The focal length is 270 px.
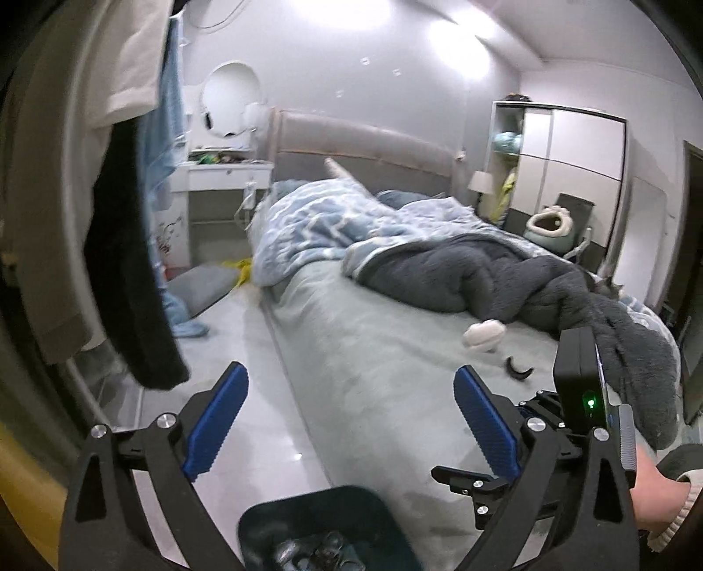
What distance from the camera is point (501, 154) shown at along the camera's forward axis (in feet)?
7.642

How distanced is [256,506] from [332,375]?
0.271 meters

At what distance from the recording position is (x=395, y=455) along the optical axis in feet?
0.985

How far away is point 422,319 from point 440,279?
0.086 meters

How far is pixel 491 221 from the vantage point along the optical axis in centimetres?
253.5

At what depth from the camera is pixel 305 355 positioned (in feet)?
2.063

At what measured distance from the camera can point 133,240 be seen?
32.0cm

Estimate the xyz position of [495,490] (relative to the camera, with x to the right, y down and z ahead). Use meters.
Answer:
(0.097, 0.133, 0.122)

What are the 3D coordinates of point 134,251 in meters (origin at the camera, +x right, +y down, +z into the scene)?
(-0.342, -0.063, 0.325)

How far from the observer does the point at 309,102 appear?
152.5cm

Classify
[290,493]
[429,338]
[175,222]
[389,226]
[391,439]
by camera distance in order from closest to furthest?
[391,439]
[429,338]
[290,493]
[389,226]
[175,222]

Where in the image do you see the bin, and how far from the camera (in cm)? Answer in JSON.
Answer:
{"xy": [308, 505], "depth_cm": 31.2}

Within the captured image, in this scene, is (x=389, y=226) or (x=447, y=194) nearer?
(x=389, y=226)

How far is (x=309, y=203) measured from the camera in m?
1.011

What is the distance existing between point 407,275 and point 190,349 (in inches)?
34.83

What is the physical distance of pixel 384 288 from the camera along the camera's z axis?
22.26 inches

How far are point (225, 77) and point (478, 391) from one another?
2004mm

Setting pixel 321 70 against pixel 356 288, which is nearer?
pixel 356 288

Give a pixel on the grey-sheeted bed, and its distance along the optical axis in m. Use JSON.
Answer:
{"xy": [378, 352], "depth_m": 0.424}
